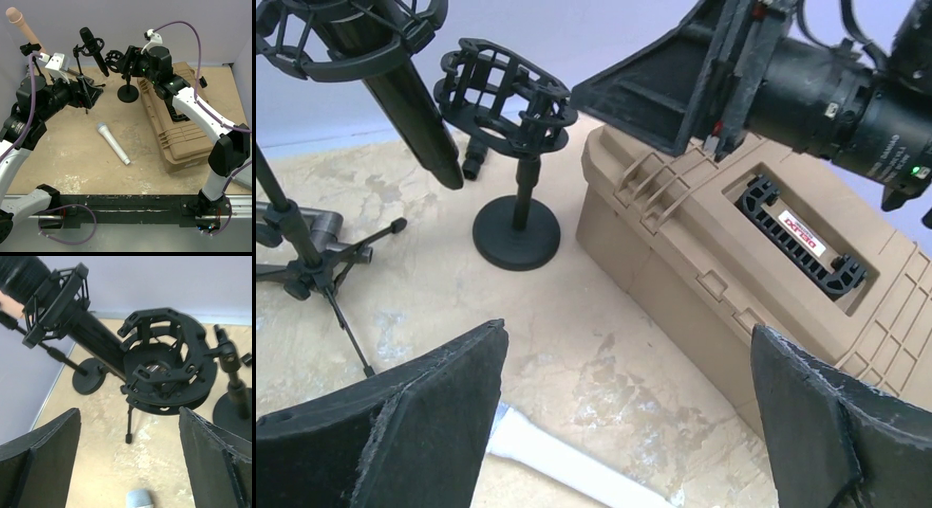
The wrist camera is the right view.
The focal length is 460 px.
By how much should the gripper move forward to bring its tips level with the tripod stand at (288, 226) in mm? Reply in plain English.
The gripper's remaining advance to be level with the tripod stand at (288, 226) is 178mm.
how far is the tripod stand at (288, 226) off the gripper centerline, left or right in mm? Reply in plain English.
Relative to the jaws, the side-to-side position of the tripod stand at (288, 226) is 284mm left.
